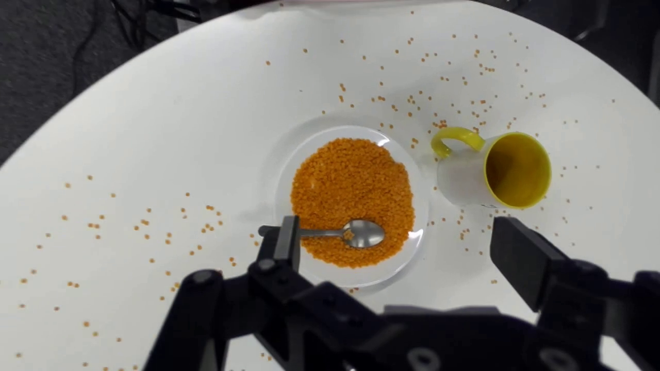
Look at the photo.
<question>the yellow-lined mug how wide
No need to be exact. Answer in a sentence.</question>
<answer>I'd say 0.08 metres.</answer>
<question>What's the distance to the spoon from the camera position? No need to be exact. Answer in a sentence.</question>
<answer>The depth is 0.42 metres.</answer>
